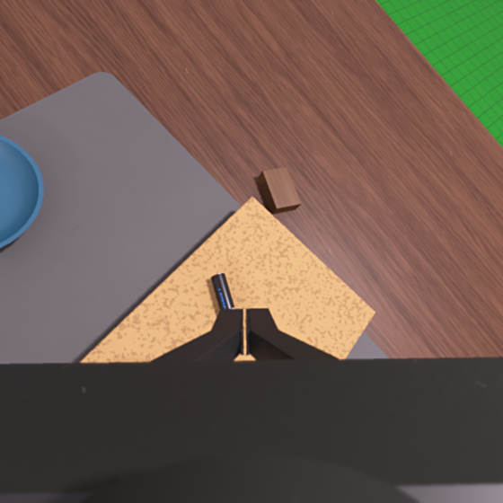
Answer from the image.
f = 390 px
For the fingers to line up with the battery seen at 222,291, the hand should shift 15 millimetres to the left.
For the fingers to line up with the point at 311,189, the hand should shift 64 millimetres to the right.
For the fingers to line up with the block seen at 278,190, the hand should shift 31 millimetres to the right.
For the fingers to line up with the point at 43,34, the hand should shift 171 millimetres to the left.
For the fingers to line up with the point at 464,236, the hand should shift 232 millimetres to the right.
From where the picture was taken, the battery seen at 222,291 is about 266 millimetres away.
